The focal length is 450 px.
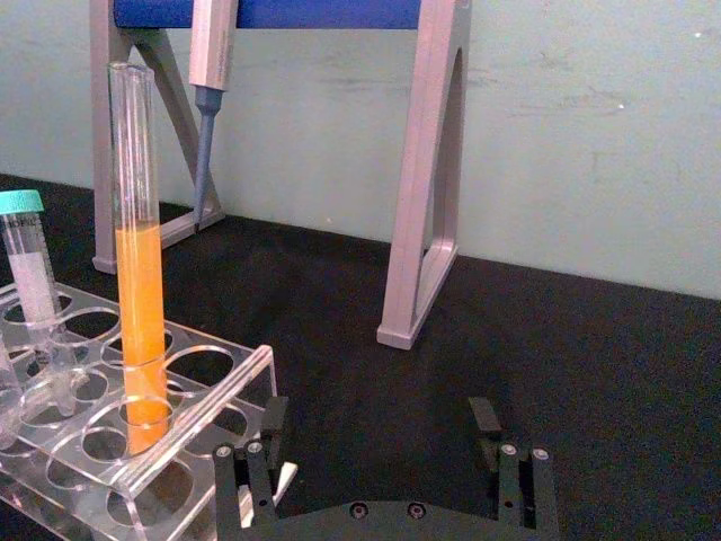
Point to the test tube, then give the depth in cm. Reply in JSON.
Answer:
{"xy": [138, 225], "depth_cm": 19.5}

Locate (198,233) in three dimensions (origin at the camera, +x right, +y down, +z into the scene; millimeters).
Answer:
(-176, -41, 490)

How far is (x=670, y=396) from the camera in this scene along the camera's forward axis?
27.7 centimetres

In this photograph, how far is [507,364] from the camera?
0.300 meters

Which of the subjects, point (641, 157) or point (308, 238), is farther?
point (308, 238)

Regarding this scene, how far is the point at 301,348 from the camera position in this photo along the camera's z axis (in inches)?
12.37

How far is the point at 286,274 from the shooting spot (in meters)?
0.410

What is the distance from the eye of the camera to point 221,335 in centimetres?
32.7

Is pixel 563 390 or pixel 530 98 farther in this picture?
pixel 530 98

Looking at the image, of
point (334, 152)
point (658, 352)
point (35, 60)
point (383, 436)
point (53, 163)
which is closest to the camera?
point (383, 436)

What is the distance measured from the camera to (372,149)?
0.446 m

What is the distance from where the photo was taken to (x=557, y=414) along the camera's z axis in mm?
262

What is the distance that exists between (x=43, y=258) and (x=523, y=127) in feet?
1.197

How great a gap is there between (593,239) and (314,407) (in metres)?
0.297

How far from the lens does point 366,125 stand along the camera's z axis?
0.438 m

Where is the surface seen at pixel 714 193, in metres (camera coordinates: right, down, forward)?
(0.288, -0.062, 0.354)

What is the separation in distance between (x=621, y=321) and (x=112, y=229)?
0.436 metres

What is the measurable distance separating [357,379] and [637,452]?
0.162m
